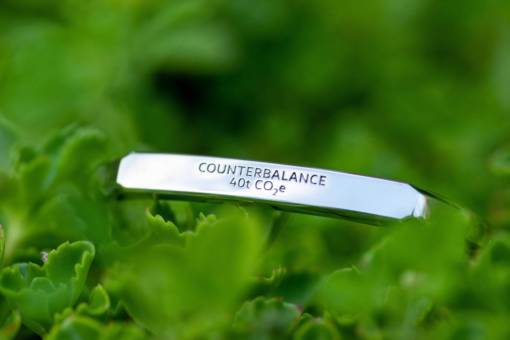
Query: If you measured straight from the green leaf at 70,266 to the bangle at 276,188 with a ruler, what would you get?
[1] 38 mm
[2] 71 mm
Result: [1] 38 mm
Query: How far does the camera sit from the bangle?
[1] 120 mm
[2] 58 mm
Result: [1] 120 mm
